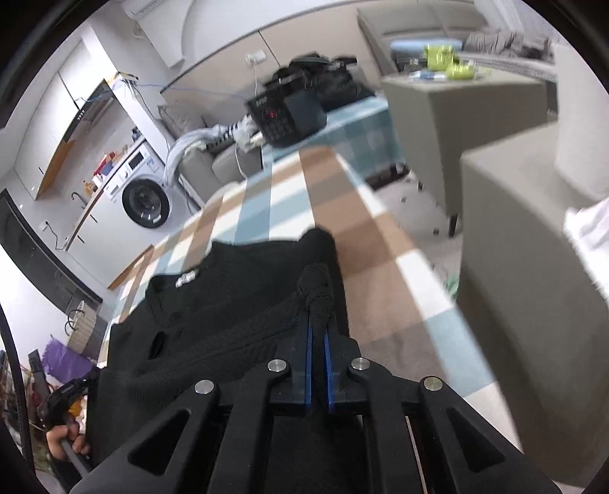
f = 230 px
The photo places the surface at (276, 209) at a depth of 36.7 cm.
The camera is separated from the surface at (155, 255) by 52.8 cm.
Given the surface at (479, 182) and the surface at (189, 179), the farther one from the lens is the surface at (189, 179).
